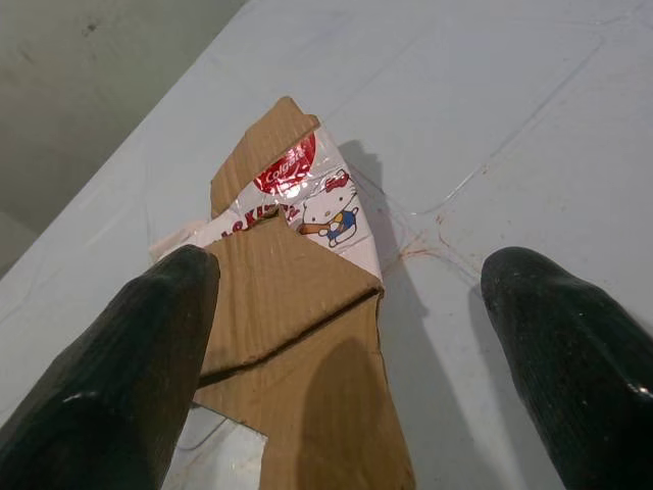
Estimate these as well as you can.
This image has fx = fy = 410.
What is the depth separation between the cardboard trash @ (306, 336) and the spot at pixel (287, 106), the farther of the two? 0.067 m
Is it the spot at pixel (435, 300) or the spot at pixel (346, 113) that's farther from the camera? The spot at pixel (346, 113)
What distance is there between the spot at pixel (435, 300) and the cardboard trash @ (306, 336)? 0.042 m
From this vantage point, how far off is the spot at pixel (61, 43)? 0.922 m
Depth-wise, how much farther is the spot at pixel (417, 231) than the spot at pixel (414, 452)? 0.046 m
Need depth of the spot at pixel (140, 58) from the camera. 0.905 m
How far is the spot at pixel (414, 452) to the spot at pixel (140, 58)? 1.017 m
